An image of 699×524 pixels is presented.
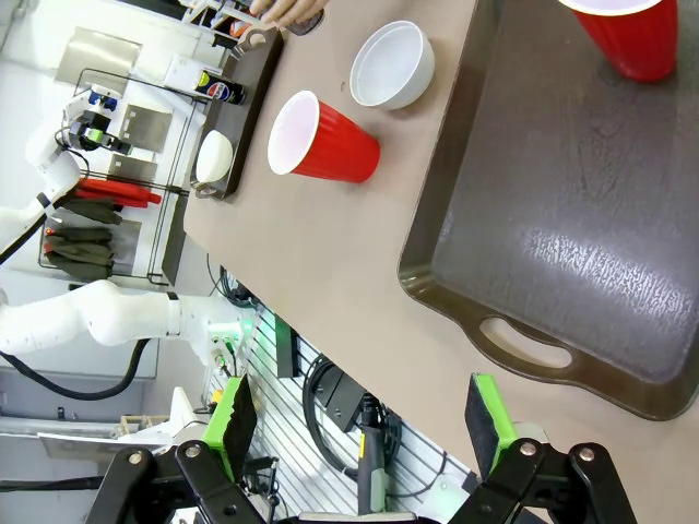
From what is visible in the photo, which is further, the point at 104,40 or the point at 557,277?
the point at 104,40

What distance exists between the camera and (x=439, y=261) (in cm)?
38.1

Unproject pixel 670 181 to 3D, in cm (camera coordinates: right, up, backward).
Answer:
(23.0, 6.5, -21.9)

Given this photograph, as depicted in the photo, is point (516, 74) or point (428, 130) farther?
point (428, 130)

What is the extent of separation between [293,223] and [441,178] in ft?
0.940

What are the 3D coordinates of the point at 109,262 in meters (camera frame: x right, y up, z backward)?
(-2.437, 0.083, -3.427)

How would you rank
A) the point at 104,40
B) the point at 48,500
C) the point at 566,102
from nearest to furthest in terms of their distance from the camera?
the point at 566,102 < the point at 48,500 < the point at 104,40

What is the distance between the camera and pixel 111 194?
323.9 cm

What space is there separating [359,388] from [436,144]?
0.419 metres

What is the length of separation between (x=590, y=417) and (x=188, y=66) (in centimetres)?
402.6

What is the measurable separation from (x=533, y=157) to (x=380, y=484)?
1.644ft

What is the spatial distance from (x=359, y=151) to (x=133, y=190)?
3692 millimetres

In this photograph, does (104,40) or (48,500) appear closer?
(48,500)

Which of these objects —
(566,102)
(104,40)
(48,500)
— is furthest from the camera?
(104,40)

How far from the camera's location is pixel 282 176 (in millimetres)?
637

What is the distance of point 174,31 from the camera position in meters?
2.996

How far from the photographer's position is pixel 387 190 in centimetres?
44.8

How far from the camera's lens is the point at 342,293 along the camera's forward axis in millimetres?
487

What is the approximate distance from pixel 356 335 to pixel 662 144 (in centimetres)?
37.1

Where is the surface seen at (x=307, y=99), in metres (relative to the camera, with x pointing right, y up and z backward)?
(-0.053, 0.190, -0.411)

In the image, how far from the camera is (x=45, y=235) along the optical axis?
2984 millimetres

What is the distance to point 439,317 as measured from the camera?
0.374 metres

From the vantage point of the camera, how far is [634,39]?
0.575ft
